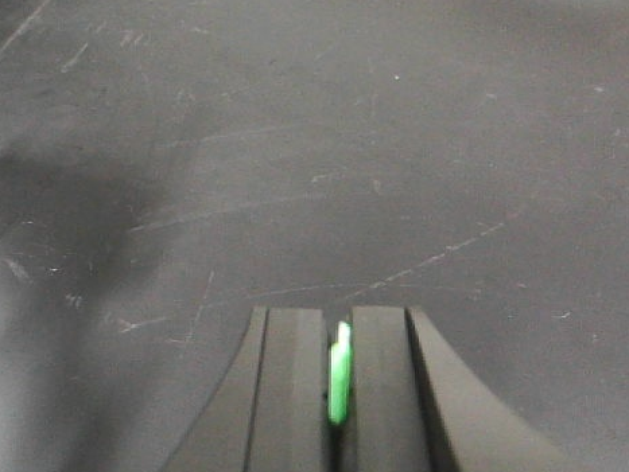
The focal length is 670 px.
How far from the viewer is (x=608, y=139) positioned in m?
0.417

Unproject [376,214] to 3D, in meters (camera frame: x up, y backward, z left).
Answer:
(0.014, -0.418, -0.039)

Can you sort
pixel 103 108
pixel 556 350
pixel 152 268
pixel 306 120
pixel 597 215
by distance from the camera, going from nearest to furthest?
pixel 556 350 < pixel 597 215 < pixel 152 268 < pixel 306 120 < pixel 103 108

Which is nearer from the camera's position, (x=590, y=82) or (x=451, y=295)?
(x=451, y=295)

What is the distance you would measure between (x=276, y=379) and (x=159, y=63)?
0.459 m

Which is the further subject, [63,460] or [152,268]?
[152,268]

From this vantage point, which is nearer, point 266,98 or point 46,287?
point 46,287

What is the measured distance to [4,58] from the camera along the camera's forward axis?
54.1cm

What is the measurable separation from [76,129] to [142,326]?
17.2cm

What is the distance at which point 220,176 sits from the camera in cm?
45.1

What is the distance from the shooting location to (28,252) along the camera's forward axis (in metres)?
0.447

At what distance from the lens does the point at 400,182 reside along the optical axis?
42.6 cm

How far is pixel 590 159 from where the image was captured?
412 millimetres

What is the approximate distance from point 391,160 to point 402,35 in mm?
114

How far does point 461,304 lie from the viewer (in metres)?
0.382

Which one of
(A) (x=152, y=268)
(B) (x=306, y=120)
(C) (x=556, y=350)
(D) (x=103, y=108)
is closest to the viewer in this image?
(C) (x=556, y=350)

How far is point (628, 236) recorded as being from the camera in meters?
0.384

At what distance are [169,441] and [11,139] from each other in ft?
0.864

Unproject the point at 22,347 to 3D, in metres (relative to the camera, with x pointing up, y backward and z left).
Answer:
(-0.066, -0.415, 0.175)

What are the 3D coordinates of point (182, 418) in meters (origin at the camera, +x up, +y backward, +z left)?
(-0.100, -0.379, 0.072)

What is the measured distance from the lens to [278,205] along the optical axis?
0.433m

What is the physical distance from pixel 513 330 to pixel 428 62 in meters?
0.205

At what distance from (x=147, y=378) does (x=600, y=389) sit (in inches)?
9.72
